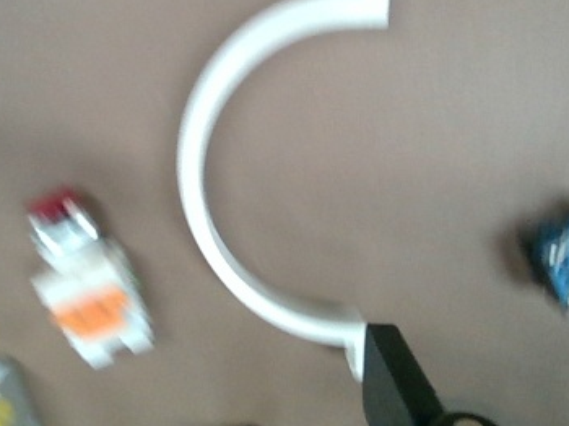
The sideways correction needed to align the end effector with the white curved clamp is 5.5 cm to the right.
The approach depth from the fingertips to the white curved clamp is about 12.5 cm.
On the wrist cam picture, the white curved clamp is away from where the fingers aim, vertically, by 10.0 cm up.
